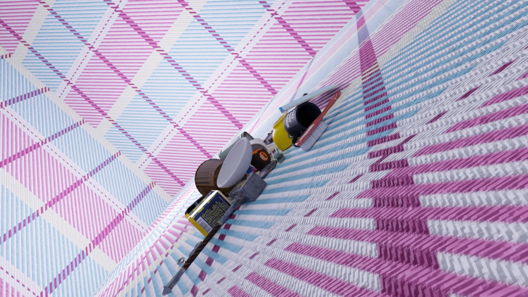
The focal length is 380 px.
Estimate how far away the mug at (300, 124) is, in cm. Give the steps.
Opposite edges: (320, 110), (291, 144)
Physical size parallel to the image plane: about 11.0 cm
Size in the image = sqrt((320 - 291)^2 + (144 - 110)^2) = 45 px
Distance from the camera = focal length * physical size / size in the image = 380 * 11.0 / 45 = 92.9 cm
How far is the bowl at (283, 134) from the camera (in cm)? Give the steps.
Opposite edges: (282, 113), (283, 150)
Physical size parallel to the image plane: about 10.3 cm
Size in the image = sqrt((283 - 282)^2 + (150 - 113)^2) = 37 px
Distance from the camera = focal length * physical size / size in the image = 380 * 10.3 / 37 = 105.8 cm
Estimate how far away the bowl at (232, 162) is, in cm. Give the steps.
Opposite edges: (246, 137), (221, 187)
Physical size parallel to the image plane: about 15.0 cm
Size in the image = sqrt((246 - 221)^2 + (187 - 137)^2) = 56 px
Distance from the camera = focal length * physical size / size in the image = 380 * 15.0 / 56 = 101.8 cm
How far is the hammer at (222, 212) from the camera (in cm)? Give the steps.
Opposite edges: (265, 181), (162, 294)
Physical size parallel to the image plane: about 34.4 cm
Size in the image = sqrt((265 - 162)^2 + (294 - 181)^2) = 153 px
Distance from the camera = focal length * physical size / size in the image = 380 * 34.4 / 153 = 85.4 cm
